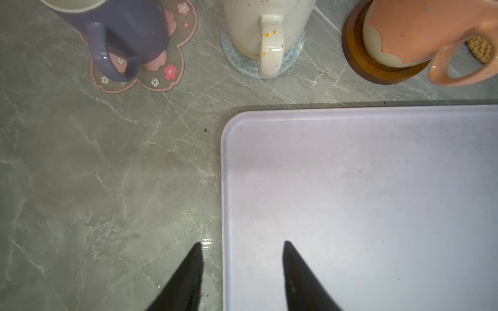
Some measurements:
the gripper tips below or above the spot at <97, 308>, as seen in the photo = Above.
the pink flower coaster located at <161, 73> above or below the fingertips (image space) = Above.
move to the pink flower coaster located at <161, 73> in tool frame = Left: 0.100 m, up: 0.073 m, forward: 0.181 m.
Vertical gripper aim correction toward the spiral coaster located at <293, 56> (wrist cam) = Up.
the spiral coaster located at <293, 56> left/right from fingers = Right: 0.067 m.
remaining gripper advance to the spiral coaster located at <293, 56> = 0.184 m.
